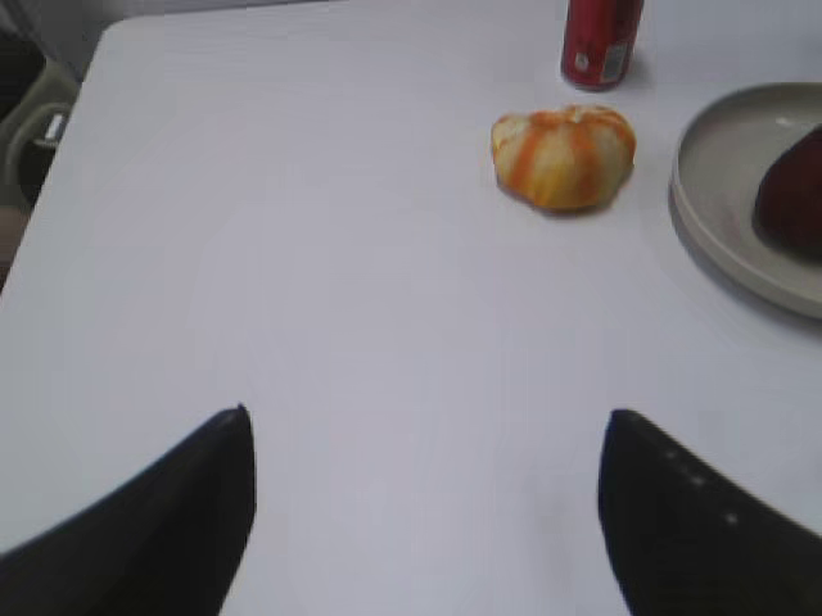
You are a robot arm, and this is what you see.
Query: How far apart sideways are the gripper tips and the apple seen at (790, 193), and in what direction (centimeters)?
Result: right 22.4
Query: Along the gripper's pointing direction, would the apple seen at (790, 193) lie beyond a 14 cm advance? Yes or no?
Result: yes
